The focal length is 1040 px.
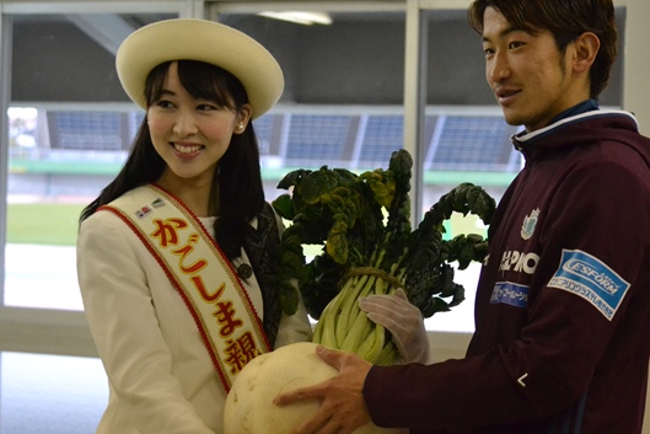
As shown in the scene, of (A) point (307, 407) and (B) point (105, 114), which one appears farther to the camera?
(B) point (105, 114)

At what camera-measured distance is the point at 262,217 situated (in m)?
2.12

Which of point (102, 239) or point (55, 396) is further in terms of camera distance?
point (55, 396)

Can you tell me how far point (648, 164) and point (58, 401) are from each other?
3875 mm

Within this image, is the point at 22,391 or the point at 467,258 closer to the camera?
the point at 467,258

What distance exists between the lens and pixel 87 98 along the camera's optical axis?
4.88 m

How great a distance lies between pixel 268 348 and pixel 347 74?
8.63 ft

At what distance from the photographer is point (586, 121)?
166 centimetres

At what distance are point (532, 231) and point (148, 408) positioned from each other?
0.73 metres

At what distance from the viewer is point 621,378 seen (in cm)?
161

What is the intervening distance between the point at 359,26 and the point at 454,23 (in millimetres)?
410

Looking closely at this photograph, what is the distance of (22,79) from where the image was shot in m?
4.99

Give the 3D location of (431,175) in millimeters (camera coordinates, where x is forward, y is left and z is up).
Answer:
(4453, -459, 180)

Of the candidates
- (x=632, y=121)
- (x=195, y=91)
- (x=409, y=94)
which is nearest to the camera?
(x=632, y=121)

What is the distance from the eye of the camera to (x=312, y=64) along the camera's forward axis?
4523 mm

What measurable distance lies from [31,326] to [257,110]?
9.98 feet

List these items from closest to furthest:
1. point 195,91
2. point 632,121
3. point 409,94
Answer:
point 632,121, point 195,91, point 409,94

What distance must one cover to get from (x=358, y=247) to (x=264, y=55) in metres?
0.44

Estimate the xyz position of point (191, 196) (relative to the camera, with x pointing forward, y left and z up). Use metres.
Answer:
(2.10, 0.27, 0.04)

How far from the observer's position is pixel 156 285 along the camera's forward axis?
1.91 m

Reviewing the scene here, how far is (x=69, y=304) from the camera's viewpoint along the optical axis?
4.90 meters

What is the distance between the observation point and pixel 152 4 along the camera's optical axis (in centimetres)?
465

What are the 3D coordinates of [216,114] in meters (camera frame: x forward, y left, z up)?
(2.01, 0.21, 0.20)
